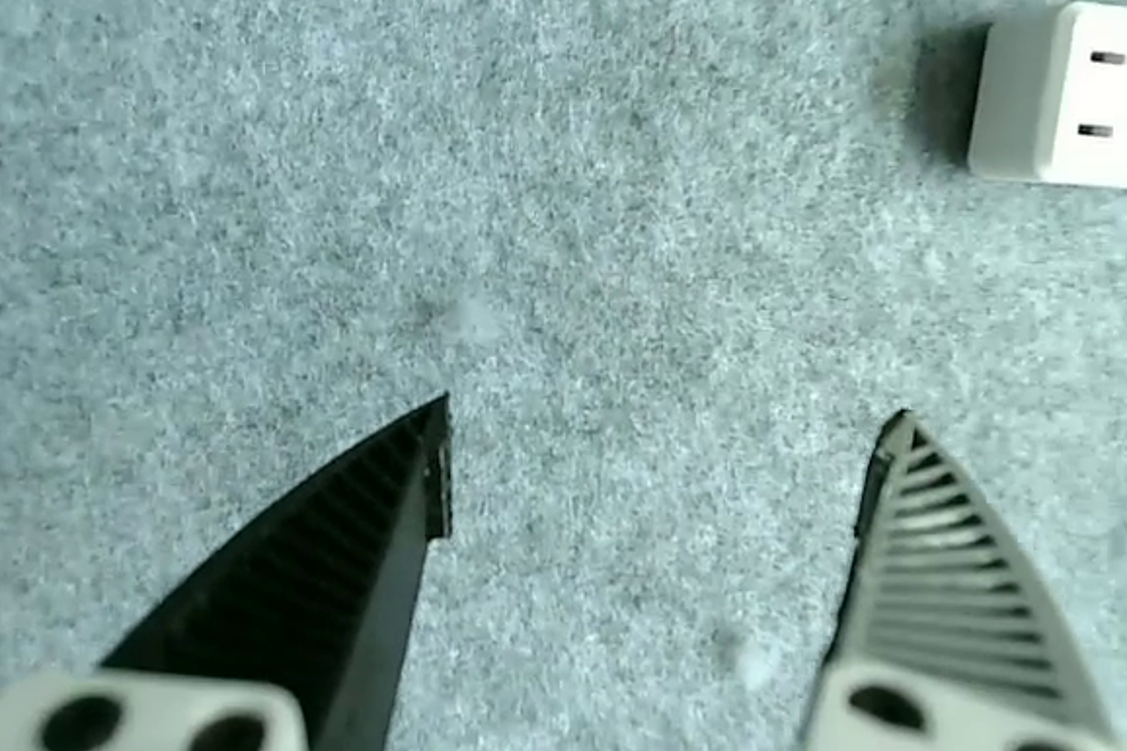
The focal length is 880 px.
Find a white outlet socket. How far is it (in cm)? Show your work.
Location: (1053, 96)
Endpoints: (1047, 8), (1047, 182)
Span in pixels = 182 - 8 = 174 px
True span ≈ 2.9 cm
Distance from the camera = focal length * true span / span in pixels = 880 * 2.9 / 174 = 14.7 cm
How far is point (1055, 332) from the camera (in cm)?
17.2
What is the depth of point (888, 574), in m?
0.090
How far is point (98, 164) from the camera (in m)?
0.154
